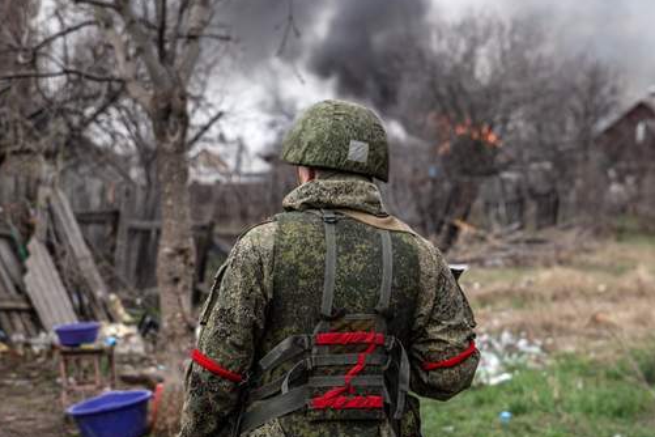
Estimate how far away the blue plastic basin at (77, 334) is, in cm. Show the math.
Edges: (55, 334), (100, 327)
Actual size ≈ 37.1 cm
Apparent size = √((100 − 55)² + (334 − 327)²) = 46 px
Focal length ≈ 870 px
Depth = focal length × actual size / apparent size = 870 × 37.1 / 46 = 701.7 cm
